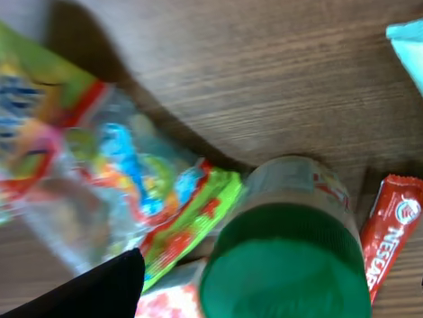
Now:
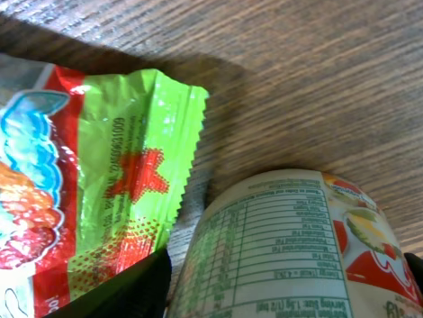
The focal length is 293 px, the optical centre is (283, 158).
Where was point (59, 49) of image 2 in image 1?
[199, 150]
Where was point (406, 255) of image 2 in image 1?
on the gripper
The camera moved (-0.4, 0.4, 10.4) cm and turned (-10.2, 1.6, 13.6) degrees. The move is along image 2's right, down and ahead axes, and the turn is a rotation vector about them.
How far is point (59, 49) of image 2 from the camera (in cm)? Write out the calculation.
Same point in image 1: (199, 150)
Lens distortion: small
Corrected for the turn = (199, 150) rotated by (10.2, -1.6, -13.6) degrees = (183, 119)
Parallax in x = 183 − 59 = 124 px
Pixels from centre = 183 − 283 = -100 px
Depth = (focal length × move right − pixels from centre × move ahead) / parallax = (293 × (-0.4) − (-100) × 10.4) / 124 = (-117.2 − (-1040)) / 124 = 922.8 / 124 = 7.4 cm
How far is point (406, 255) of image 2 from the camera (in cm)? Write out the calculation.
Same point in image 1: it moves with the camera, so can't triangulate
Estimated depth ≈ 8.8 cm
